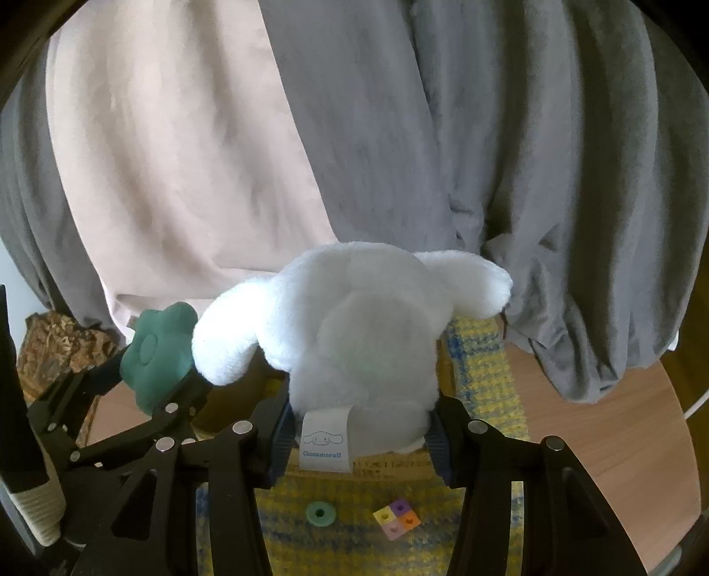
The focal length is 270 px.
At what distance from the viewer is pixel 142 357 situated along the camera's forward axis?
0.435 ft

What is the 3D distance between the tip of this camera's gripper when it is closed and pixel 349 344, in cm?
4.8

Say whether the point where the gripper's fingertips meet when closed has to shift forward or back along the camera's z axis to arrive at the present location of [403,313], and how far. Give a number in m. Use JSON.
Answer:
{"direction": "back", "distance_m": 0.035}

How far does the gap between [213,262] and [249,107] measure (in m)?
0.245

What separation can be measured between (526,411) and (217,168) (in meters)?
0.524

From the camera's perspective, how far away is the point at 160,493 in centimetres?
4.3

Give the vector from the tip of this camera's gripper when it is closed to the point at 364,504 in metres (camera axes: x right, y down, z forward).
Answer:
(0.006, 0.198, 0.130)

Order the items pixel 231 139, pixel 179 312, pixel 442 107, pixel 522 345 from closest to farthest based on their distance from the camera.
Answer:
pixel 179 312, pixel 442 107, pixel 231 139, pixel 522 345

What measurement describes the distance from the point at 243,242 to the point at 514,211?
13.80 inches

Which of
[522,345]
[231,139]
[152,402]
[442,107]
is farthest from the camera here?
[522,345]

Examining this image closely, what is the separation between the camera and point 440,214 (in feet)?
1.031

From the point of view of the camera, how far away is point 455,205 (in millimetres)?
321

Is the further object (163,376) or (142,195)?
(142,195)

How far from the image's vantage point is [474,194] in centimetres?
32.1

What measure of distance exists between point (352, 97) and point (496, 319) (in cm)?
42.0

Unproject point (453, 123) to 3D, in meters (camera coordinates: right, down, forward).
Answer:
(0.110, -0.211, 0.253)

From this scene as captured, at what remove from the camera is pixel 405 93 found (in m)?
0.208

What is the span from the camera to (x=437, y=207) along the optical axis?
306 millimetres

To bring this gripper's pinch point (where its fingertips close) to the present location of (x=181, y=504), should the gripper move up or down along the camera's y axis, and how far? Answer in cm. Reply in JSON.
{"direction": "down", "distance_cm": 1.8}

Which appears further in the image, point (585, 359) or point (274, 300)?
point (585, 359)

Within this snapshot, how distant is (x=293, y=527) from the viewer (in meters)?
0.239

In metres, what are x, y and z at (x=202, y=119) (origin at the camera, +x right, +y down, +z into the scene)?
(-0.178, -0.212, 0.220)

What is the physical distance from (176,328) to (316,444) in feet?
0.401

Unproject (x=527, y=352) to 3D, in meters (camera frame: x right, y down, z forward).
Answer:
(0.283, 0.080, 0.392)

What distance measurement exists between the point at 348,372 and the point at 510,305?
41.9 centimetres

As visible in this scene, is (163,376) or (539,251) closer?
(163,376)

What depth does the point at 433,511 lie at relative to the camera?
0.243 meters
